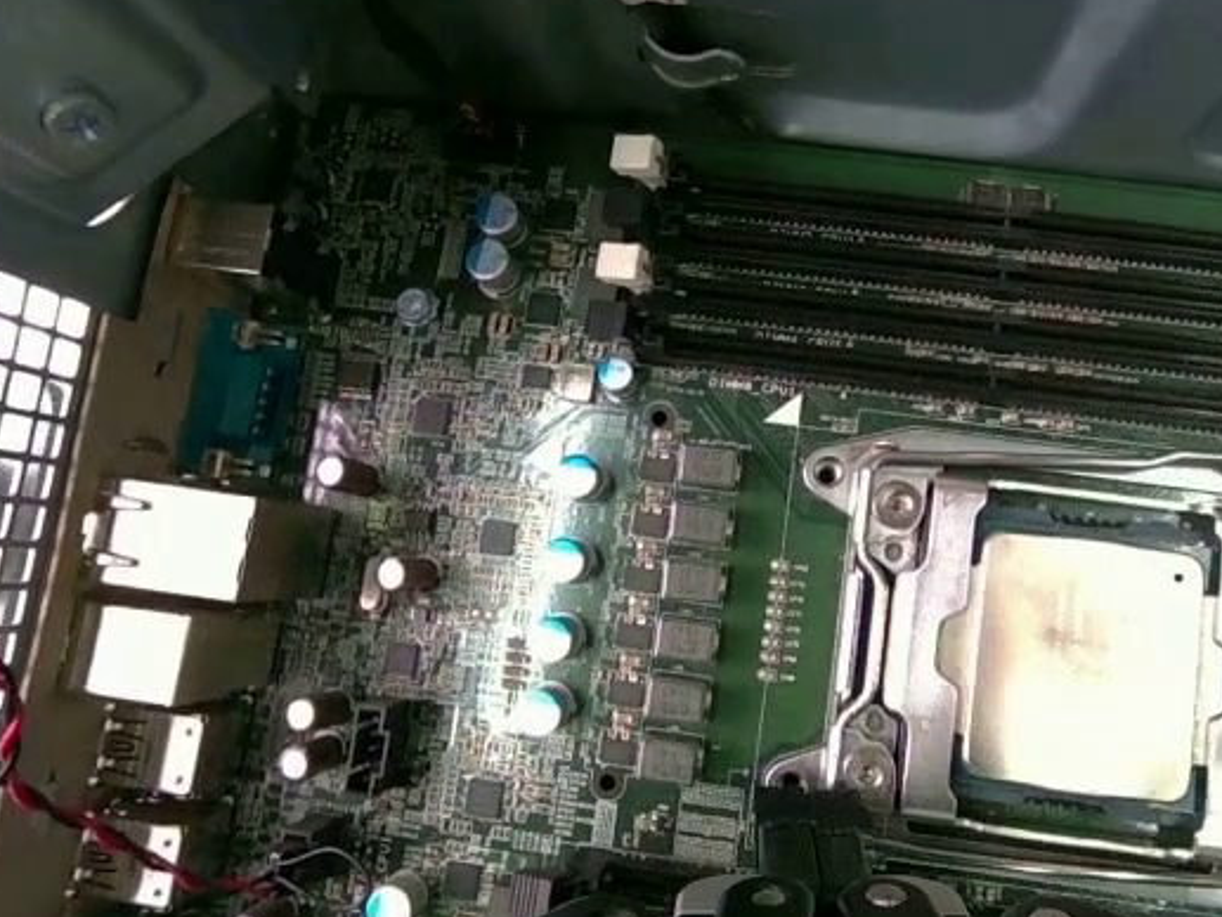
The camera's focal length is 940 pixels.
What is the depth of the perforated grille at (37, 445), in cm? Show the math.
Real span ≈ 5.0 cm
Edge pixels: (37, 287), (37, 620)
Apparent span = 620 - 287 = 333 px
Distance from the camera = focal length * real span / apparent span = 940 * 5.0 / 333 = 14.1 cm
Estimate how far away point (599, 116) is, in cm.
18.4
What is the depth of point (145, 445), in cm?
15.5
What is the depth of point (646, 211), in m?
0.163
